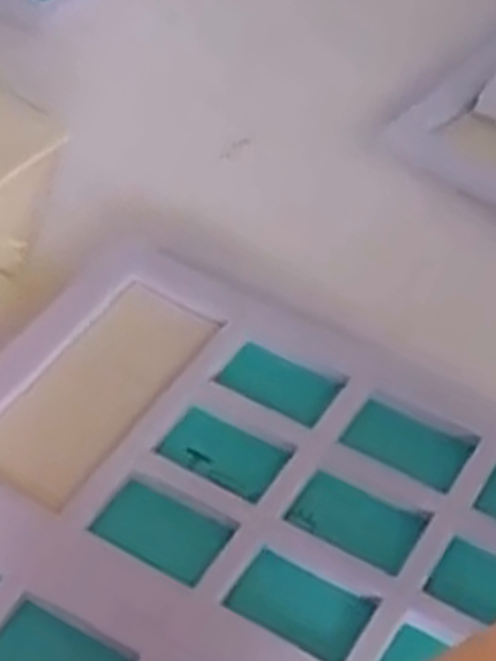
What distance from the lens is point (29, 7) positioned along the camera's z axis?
2.719 ft

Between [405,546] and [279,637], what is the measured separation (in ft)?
0.235

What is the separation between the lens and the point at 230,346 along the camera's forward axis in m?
0.592

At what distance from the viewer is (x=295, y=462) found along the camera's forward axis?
0.539 metres

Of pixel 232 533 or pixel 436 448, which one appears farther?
pixel 436 448

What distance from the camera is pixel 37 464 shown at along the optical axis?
53.8 cm

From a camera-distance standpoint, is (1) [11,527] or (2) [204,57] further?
(2) [204,57]

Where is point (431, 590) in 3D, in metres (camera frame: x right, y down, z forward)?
(0.076, 0.107, 0.509)

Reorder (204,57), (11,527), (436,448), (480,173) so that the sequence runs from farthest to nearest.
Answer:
(204,57) → (480,173) → (436,448) → (11,527)

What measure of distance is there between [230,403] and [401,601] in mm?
123

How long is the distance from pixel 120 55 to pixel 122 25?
0.094ft

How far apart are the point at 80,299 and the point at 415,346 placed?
8.90 inches

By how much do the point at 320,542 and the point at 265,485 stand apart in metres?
0.039

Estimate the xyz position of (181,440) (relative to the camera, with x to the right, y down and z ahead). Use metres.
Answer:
(-0.029, 0.049, 0.547)

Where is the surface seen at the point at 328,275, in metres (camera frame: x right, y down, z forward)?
(0.047, -0.032, 0.740)

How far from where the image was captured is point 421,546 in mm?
509

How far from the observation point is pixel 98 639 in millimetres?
471

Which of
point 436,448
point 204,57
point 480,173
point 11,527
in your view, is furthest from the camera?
point 204,57

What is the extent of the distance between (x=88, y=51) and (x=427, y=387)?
1.216 ft

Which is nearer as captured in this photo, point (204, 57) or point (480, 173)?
point (480, 173)

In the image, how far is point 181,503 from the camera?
519mm

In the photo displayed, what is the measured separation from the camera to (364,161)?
73.7 centimetres

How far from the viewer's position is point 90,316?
0.598m
